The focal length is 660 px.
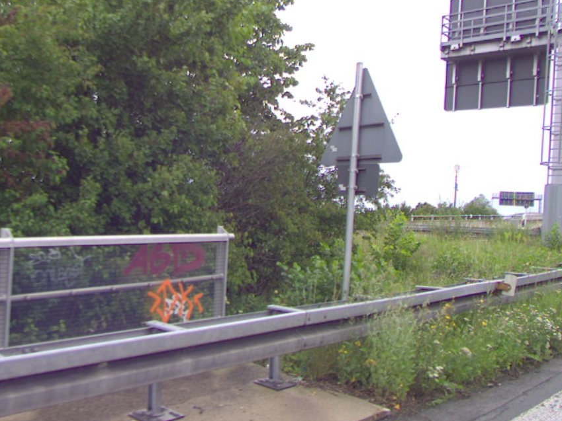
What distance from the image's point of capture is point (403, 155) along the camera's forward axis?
23.2ft

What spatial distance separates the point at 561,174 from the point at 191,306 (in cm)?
1896

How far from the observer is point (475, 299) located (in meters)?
7.58

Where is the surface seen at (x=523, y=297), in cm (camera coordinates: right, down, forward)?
(284, 100, 855)

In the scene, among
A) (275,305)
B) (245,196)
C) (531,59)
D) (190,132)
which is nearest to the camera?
(190,132)

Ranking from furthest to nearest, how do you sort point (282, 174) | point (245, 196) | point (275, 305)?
point (282, 174) > point (245, 196) > point (275, 305)

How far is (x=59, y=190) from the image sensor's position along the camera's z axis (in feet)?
20.5

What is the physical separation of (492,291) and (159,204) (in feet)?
10.9

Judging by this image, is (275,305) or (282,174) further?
(282,174)

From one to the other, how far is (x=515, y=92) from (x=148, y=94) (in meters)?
21.1

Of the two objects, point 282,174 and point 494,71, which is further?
point 494,71

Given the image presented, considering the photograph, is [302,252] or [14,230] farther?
[302,252]

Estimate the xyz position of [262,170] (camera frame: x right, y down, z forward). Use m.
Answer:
(-0.27, -0.49, 8.64)

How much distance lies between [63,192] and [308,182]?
4833 mm

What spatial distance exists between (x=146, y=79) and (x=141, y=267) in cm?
197

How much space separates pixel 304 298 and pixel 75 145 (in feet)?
10.9

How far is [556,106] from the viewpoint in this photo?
22.8 metres

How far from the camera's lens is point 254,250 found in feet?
29.5

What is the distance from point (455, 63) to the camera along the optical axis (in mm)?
26990

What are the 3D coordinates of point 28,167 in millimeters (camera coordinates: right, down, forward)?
(-2264, -375, 5609)

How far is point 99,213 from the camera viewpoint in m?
6.61

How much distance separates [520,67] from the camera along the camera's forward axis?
25.5 m

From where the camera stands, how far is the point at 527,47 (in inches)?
980
